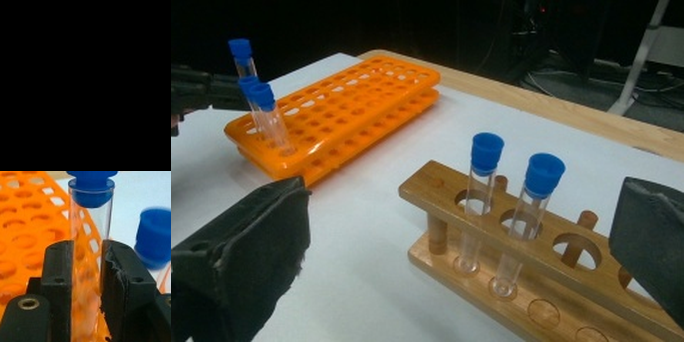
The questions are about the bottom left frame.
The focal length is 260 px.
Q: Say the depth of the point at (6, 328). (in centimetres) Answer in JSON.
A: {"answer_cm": 6.0}
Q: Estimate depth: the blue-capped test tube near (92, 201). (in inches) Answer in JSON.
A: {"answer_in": 2.7}
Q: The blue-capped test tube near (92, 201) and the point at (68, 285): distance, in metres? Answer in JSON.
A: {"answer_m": 0.024}
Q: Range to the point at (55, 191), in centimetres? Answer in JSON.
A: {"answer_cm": 24.5}
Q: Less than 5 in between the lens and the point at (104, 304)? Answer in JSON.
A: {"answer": true}
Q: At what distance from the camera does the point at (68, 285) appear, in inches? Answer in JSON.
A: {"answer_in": 2.9}
